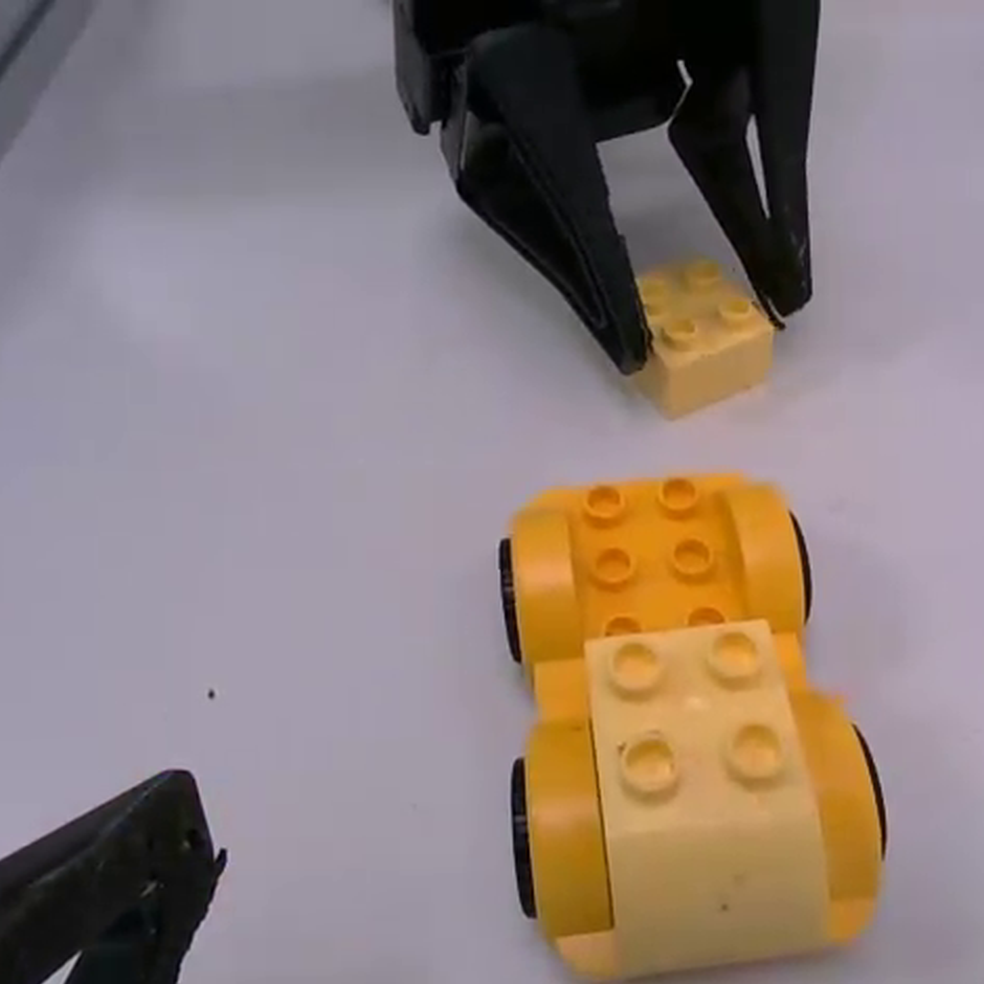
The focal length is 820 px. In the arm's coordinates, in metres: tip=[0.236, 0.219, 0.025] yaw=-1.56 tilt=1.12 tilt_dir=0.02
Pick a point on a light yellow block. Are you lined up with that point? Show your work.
Light yellow block: pixel (717, 817)
Where the gripper would land if lowered straight down: (613, 881)
Offset right in the image ~ 0.016 m
Offset up in the image ~ 0.008 m
Image right, in the arm's axes = (cos(yaw), sin(yaw)) = (cos(-1.56), sin(-1.56)) = (0.011, -1.000)
Image up, in the arm's axes = (-sin(yaw), cos(yaw)) = (1.000, 0.011)
Move = offset right * image right + offset up * image up = 0.016 * (0.011, -1.000) + 0.008 * (1.000, 0.011) = (0.008, -0.016) m
Goal = tip + move = (0.236, 0.219) + (0.008, -0.016) = (0.244, 0.203) m
Length of the move = sqrt(0.008**2 + (-0.016)**2) = 0.018 m
Lined up (within 0.02 m)? 0.018 < 0.02, so yes
